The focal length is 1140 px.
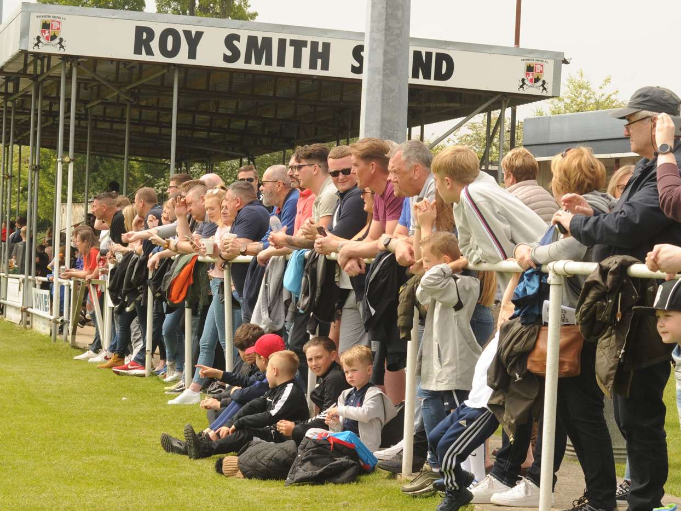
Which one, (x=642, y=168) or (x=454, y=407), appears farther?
(x=454, y=407)

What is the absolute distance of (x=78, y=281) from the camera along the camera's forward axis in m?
15.9

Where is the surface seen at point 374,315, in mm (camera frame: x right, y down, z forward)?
(210, 375, 7097)

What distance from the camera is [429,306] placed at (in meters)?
6.36

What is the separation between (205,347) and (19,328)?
381 inches

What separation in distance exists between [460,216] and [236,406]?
2.65 metres

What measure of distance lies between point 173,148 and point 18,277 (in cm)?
577

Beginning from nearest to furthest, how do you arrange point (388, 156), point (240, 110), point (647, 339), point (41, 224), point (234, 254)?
point (647, 339) → point (388, 156) → point (234, 254) → point (240, 110) → point (41, 224)

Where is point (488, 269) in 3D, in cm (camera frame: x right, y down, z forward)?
(77, 7, 591)

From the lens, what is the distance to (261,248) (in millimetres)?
9252

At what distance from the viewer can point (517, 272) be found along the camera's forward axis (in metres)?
5.77

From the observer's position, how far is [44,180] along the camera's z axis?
4574cm

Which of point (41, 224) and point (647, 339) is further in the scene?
point (41, 224)

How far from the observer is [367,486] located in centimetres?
665

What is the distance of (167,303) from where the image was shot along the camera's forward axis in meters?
11.7

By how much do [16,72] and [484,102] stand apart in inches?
298

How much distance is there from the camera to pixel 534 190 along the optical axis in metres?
6.54

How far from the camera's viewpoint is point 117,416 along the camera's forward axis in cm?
959

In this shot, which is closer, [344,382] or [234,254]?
[344,382]

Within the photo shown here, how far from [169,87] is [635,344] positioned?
15917 millimetres

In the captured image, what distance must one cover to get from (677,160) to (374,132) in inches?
148

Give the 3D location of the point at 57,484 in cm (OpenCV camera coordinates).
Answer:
(-164, 133, 671)

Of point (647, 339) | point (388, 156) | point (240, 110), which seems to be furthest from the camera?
point (240, 110)
